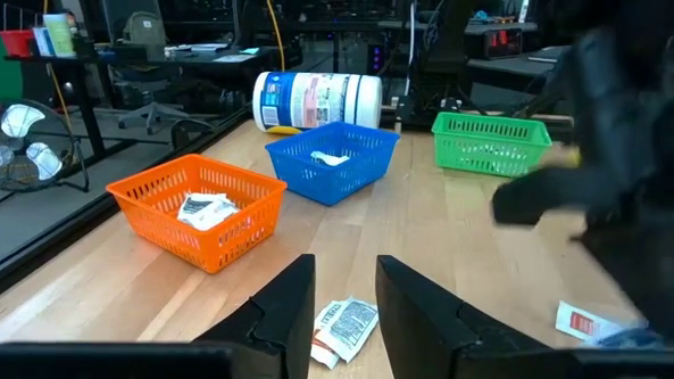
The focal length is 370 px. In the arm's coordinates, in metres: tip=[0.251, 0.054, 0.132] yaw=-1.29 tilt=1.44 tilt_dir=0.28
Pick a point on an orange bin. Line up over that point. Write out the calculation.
Orange bin: pixel (149, 194)
Going straight down, the gripper lands: below the image
Error right in the image ≈ -0.194 m
Error up in the image ≈ 0.283 m
Image right, in the arm's axes = (cos(yaw), sin(yaw)) = (cos(-1.29), sin(-1.29)) = (0.277, -0.961)
Image up, in the arm's axes = (-sin(yaw), cos(yaw)) = (0.961, 0.277)
Move = error right · image right + error up · image up = -0.194 · (0.277, -0.961) + 0.283 · (0.961, 0.277) = (0.218, 0.265) m
Target = tip + move = (0.251, 0.054) + (0.218, 0.265) = (0.469, 0.319) m
Distance to move = √(0.218² + 0.265²) = 0.343 m
Lined up to begin with (within 0.02 m)? 0.343 ≥ 0.02, so no
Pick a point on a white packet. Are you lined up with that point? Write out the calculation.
White packet: pixel (344, 335)
Going straight down, the gripper lands: below the image
Error right in the image ≈ 0.013 m
Error up in the image ≈ 0.107 m
Image right, in the arm's axes = (cos(yaw), sin(yaw)) = (cos(-1.29), sin(-1.29)) = (0.277, -0.961)
Image up, in the arm's axes = (-sin(yaw), cos(yaw)) = (0.961, 0.277)
Move = error right · image right + error up · image up = 0.013 · (0.277, -0.961) + 0.107 · (0.961, 0.277) = (0.106, 0.017) m
Target = tip + move = (0.251, 0.054) + (0.106, 0.017) = (0.357, 0.071) m
Distance to move = √(0.106² + 0.017²) = 0.107 m
Lined up (within 0.02 m)? 0.107 ≥ 0.02, so no
